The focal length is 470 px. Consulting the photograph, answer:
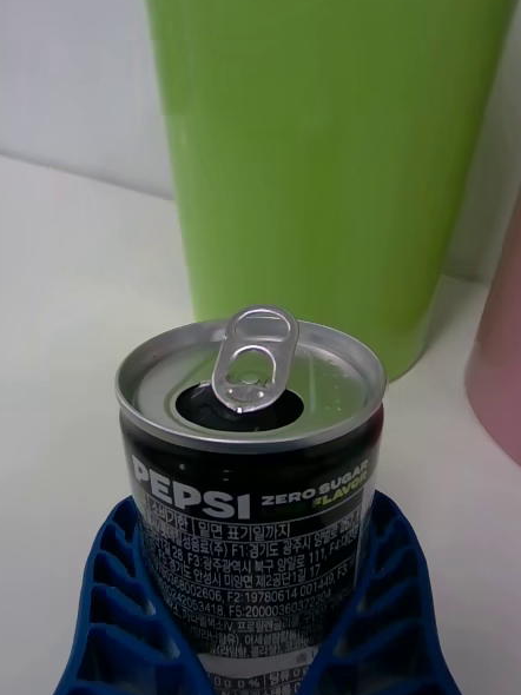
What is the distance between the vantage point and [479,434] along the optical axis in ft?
0.76

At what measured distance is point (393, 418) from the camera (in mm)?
240

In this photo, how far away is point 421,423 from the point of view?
236 mm

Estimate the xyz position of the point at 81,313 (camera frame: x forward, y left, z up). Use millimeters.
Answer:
(319, 124, 23)

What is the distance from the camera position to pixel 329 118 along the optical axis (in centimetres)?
16.4

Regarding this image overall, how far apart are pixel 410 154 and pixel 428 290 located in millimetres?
82

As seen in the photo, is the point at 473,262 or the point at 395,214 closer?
the point at 395,214

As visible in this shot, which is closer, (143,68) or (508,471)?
(508,471)

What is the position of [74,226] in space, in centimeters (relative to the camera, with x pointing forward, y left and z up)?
(43.3, 17.5, 11.4)

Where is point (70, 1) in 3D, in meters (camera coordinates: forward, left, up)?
(0.404, 0.170, 0.309)

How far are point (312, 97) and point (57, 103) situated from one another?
1.440 ft

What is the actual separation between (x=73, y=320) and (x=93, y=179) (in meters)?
0.28

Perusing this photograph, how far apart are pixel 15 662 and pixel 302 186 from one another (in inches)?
7.85

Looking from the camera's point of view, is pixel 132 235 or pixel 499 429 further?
pixel 132 235

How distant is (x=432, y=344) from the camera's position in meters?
0.29

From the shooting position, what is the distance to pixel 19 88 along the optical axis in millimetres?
505

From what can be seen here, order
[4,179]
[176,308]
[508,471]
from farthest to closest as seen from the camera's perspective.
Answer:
[4,179] > [176,308] > [508,471]

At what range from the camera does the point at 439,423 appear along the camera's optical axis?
0.775 feet

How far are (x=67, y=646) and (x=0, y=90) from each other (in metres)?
0.59

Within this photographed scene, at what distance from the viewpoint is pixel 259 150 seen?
0.18 m

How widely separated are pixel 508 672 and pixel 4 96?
2.183ft

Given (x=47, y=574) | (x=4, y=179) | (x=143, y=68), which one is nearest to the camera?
(x=47, y=574)

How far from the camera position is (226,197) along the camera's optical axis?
196mm
